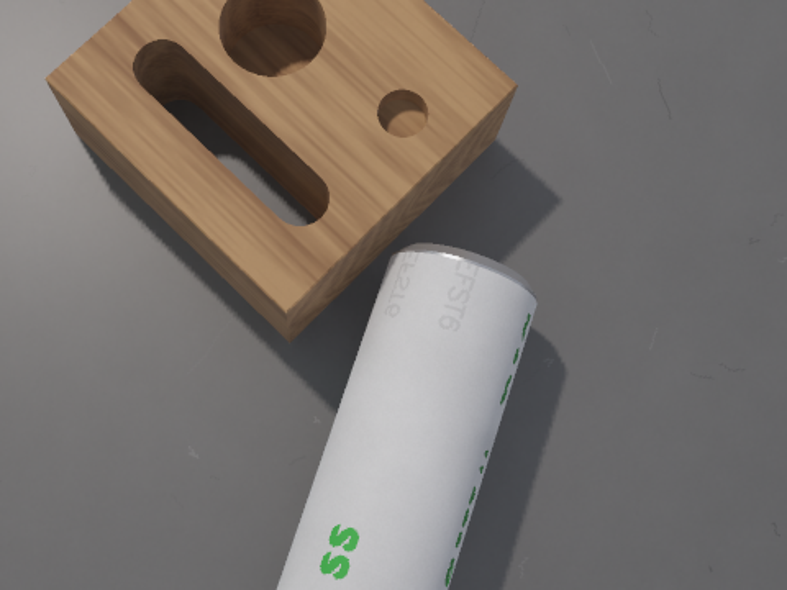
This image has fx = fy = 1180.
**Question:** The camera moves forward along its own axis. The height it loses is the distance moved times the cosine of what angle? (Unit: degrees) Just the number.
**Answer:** 13

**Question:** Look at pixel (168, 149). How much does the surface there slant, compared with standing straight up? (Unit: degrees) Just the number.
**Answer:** 90

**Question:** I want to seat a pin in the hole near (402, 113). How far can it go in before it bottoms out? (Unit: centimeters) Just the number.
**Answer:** 0.9

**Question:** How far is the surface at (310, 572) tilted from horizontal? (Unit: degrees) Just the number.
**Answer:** 43

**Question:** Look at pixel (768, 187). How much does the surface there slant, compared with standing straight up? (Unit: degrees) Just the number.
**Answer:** 90

